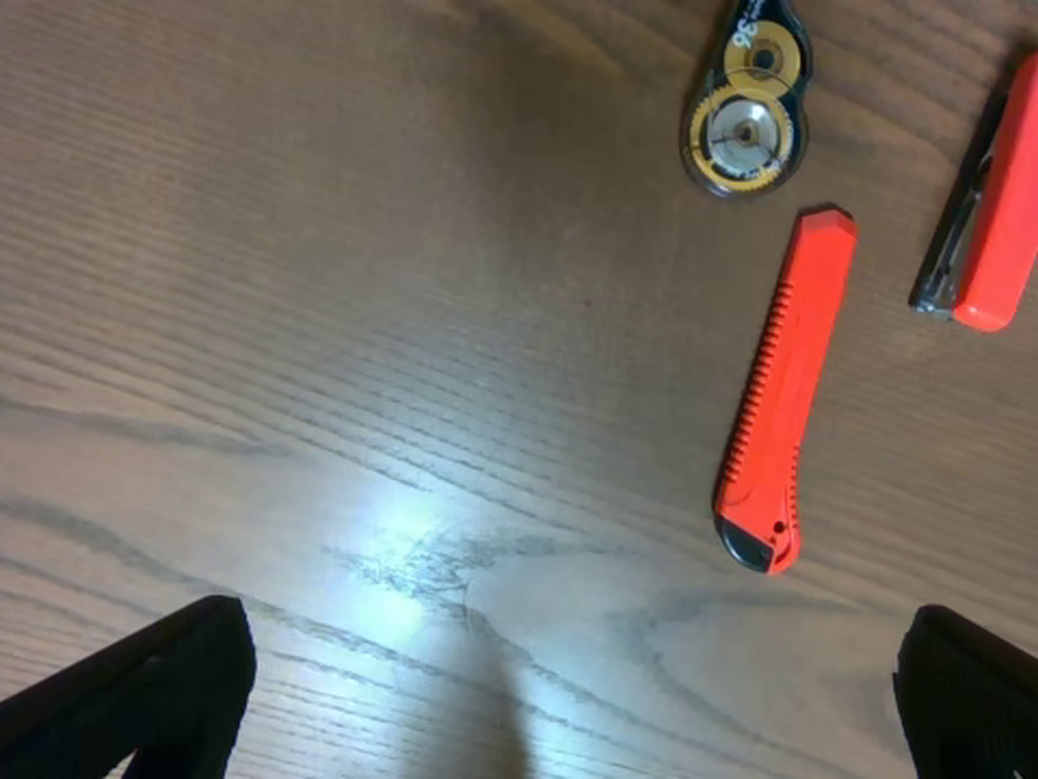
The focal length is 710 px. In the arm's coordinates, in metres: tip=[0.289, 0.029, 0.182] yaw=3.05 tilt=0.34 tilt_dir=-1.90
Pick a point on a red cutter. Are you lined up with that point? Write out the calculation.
Red cutter: at (755, 496)
Where the gripper would land: (529, 413)
Error right in the image ≈ 0.090 m
Error up in the image ≈ -0.032 m
Image right, in the arm's axes = (cos(yaw), sin(yaw)) = (cos(3.05), sin(3.05)) = (-0.996, 0.091)
Image up, in the arm's axes = (-sin(yaw), cos(yaw)) = (-0.091, -0.996)
Move = error right * image right + error up * image up = 0.090 * (-0.996, 0.091) + (-0.032) * (-0.091, -0.996) = (-0.087, 0.040) m
Target = tip + move = (0.289, 0.029) + (-0.087, 0.040) = (0.202, 0.069) m
Distance to move = sqrt((-0.087)^2 + 0.040^2) = 0.096 m
Lined up (within 0.02 m)? 0.096 >= 0.02, so no
